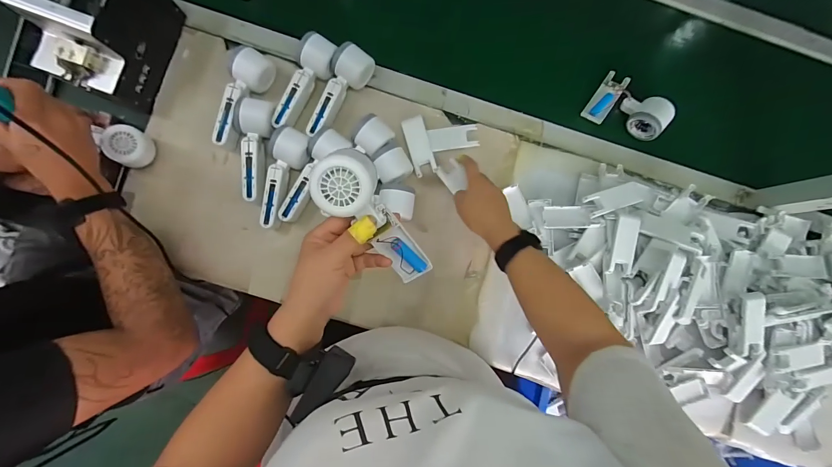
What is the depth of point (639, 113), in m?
0.603
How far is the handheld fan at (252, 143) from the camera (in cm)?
59.3
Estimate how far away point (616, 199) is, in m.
0.596
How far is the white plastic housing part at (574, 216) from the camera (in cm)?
60.2
